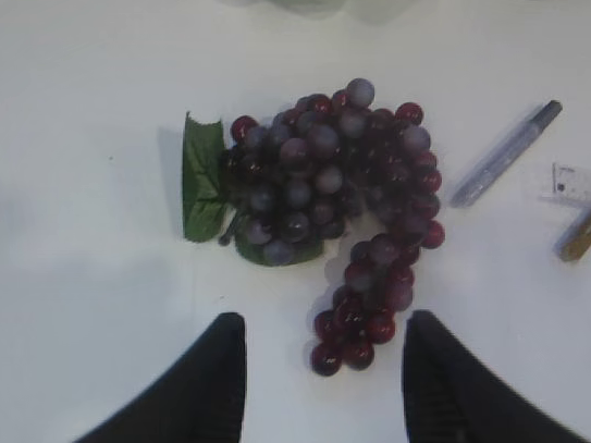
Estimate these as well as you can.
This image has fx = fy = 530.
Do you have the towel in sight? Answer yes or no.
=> no
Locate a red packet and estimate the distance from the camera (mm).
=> The camera can't see the red packet from here.
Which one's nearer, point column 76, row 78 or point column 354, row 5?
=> point column 76, row 78
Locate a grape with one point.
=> column 337, row 204
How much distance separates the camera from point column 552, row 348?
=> 350 mm
